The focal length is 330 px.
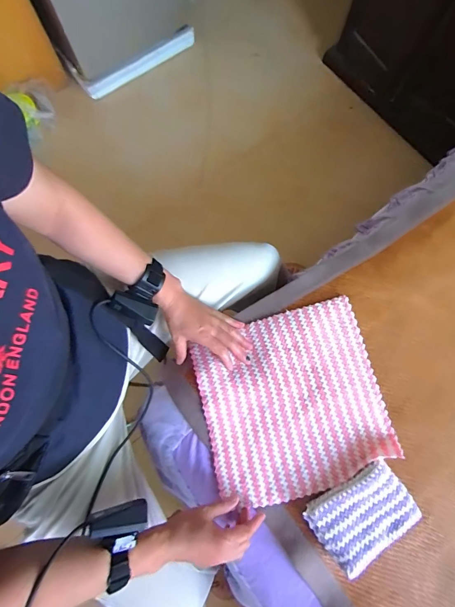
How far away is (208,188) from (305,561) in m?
1.221

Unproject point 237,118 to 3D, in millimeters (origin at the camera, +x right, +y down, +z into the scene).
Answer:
(41, -779, 1388)

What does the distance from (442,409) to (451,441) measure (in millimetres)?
51

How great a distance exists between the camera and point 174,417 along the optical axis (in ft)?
1.827

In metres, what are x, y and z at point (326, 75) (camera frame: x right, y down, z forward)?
(0.402, -0.925, 1.337)

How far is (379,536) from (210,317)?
41.5 cm

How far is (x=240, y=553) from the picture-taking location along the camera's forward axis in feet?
1.532

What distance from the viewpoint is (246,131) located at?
4.520 feet

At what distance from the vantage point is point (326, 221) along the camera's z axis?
48.29 inches

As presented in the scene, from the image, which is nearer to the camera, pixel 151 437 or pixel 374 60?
pixel 151 437

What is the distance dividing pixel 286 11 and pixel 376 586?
1.860m

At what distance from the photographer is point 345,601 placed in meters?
0.477

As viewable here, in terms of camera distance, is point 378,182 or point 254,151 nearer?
point 378,182

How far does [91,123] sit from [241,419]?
143.8 centimetres

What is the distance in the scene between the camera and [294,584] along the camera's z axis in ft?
1.602

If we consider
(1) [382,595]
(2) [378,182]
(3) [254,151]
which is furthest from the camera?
(3) [254,151]

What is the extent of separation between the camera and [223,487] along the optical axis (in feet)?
1.723

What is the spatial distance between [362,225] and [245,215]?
1.847ft

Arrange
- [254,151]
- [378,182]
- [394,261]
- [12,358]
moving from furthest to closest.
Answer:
[254,151], [378,182], [394,261], [12,358]

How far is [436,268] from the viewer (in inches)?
24.22

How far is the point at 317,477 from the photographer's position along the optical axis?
51.9cm

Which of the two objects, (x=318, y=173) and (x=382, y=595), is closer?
(x=382, y=595)

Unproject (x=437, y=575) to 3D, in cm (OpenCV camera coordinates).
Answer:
(31.4, 40.6, 49.2)
